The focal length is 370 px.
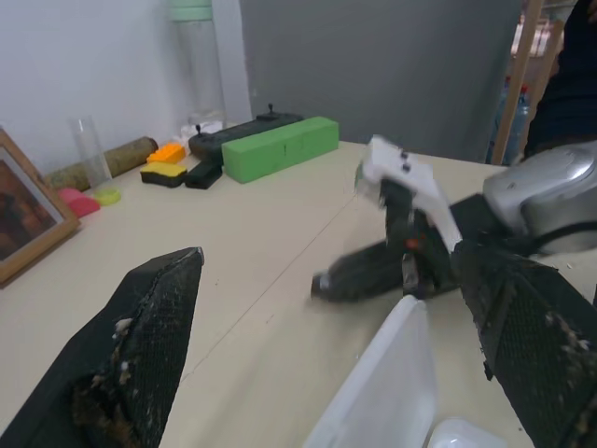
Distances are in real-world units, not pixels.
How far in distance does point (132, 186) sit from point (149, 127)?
0.616 feet

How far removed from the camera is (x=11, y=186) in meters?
0.410

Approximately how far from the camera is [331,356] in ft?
0.905

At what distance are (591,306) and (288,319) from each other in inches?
10.27

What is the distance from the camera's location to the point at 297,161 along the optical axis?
0.610 meters

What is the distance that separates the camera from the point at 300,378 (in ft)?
0.861

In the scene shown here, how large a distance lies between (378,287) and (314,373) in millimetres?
80

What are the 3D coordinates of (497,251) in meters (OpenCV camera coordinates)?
(0.048, 0.006, 0.088)

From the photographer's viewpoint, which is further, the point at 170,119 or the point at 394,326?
the point at 170,119

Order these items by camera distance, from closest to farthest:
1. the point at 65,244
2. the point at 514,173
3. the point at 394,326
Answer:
the point at 394,326 < the point at 514,173 < the point at 65,244

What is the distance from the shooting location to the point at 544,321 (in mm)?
66

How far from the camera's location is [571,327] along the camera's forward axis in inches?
2.41

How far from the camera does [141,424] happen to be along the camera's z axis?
0.206 feet

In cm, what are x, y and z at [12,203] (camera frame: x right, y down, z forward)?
(-32.1, -2.4, 40.7)

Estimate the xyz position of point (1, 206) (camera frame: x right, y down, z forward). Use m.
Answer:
(-0.326, -0.021, 0.397)

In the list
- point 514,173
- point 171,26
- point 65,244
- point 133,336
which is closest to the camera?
point 133,336

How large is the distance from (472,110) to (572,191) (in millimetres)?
754

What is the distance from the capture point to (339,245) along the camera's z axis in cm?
39.9

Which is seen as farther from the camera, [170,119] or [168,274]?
[170,119]

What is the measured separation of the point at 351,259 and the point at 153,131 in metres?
0.572

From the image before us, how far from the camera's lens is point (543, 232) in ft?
0.727

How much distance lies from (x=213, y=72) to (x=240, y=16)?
16.6cm

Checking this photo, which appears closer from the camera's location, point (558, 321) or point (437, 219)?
point (558, 321)
